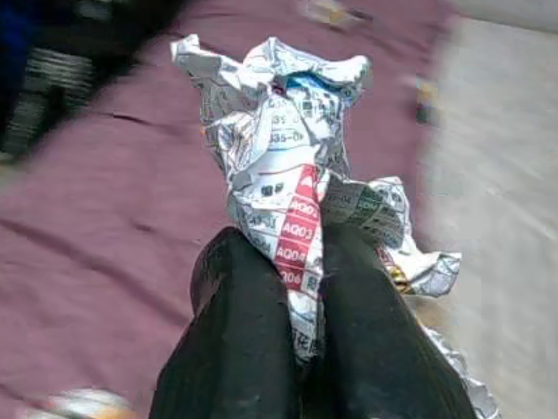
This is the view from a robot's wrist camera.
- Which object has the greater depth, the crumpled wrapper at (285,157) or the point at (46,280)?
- The point at (46,280).
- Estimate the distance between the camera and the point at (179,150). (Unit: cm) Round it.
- Approx. 69cm.
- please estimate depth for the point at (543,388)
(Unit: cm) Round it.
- Approx. 51cm.
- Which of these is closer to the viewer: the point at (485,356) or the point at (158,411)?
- The point at (158,411).
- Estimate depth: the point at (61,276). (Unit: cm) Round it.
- Approx. 50cm.
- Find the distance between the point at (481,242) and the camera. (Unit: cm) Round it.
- Approx. 66cm.
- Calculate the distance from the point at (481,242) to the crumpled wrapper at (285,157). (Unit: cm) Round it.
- Approx. 63cm.
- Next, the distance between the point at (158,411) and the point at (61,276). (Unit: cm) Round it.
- Approx. 48cm.
